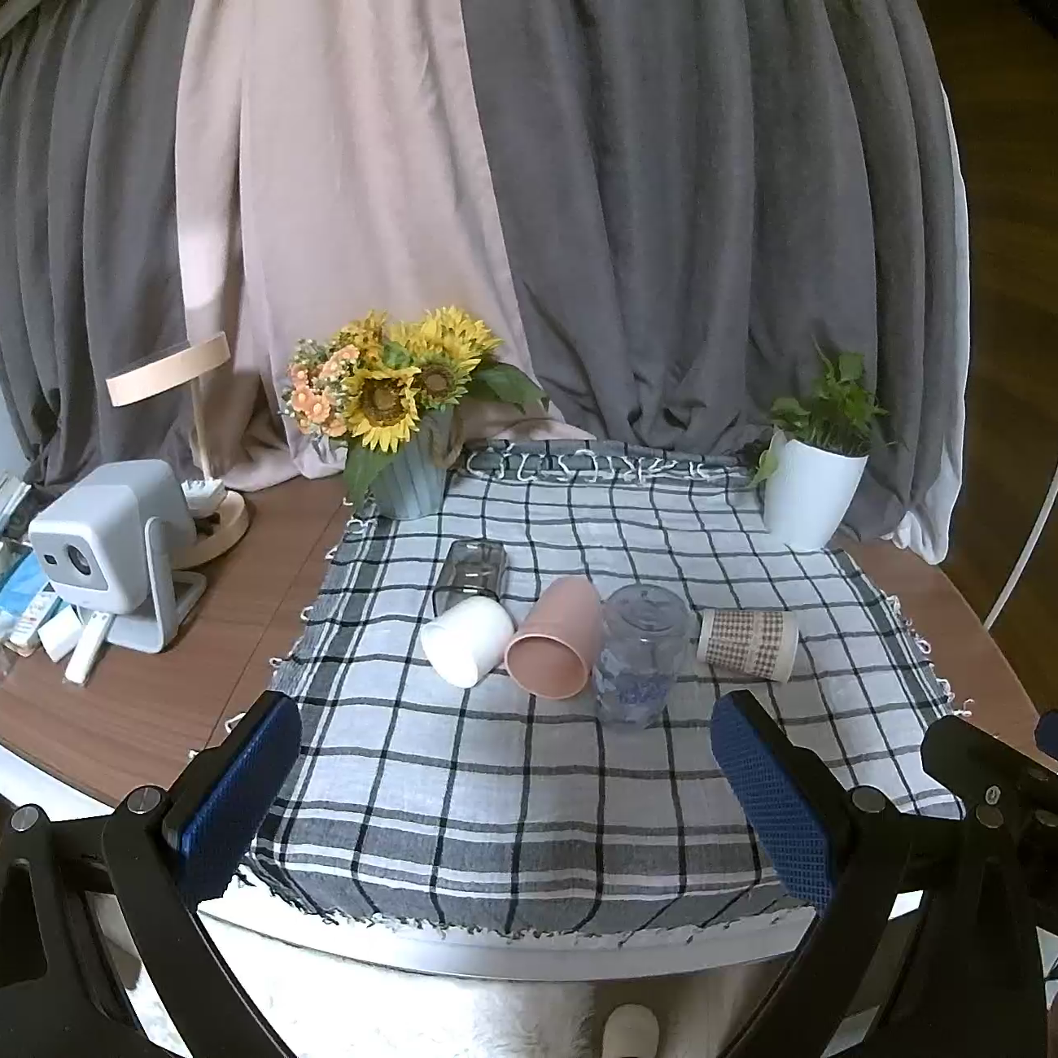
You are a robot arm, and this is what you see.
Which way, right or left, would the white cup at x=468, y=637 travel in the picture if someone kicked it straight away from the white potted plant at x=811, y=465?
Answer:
Left
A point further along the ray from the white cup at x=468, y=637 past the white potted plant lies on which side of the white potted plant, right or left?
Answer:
Right
